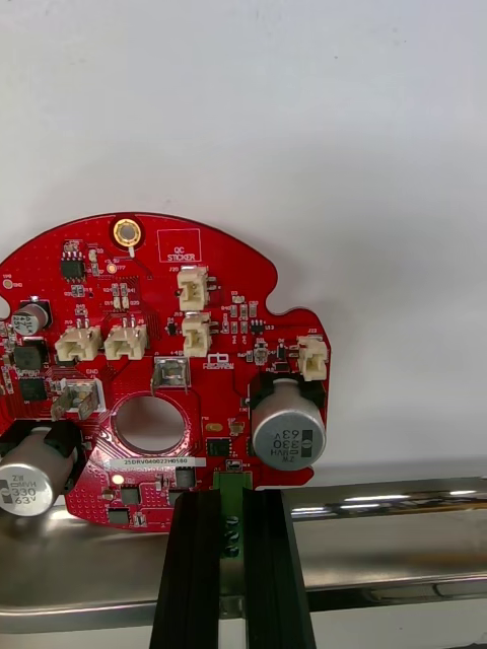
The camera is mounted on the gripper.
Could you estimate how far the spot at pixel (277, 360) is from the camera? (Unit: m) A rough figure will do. 0.10
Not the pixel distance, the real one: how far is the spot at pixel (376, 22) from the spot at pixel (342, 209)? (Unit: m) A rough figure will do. 0.04
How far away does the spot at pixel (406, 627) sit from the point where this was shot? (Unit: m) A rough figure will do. 0.19
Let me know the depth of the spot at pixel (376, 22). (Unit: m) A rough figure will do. 0.09
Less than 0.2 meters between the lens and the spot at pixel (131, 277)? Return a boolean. True
